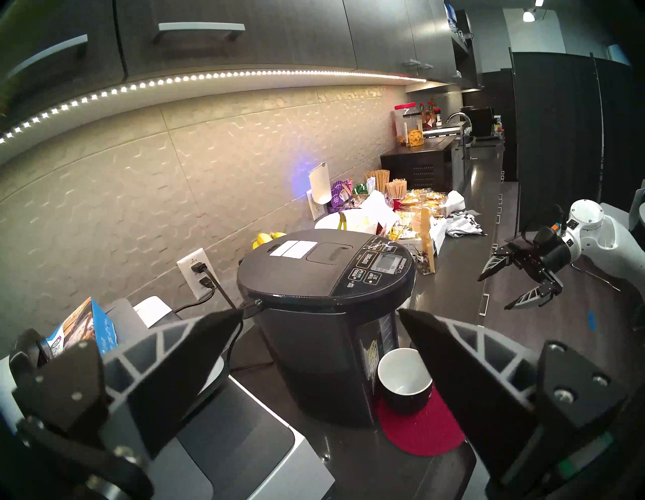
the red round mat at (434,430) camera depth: 390 mm.
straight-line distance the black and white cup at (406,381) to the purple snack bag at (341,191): 784 mm.
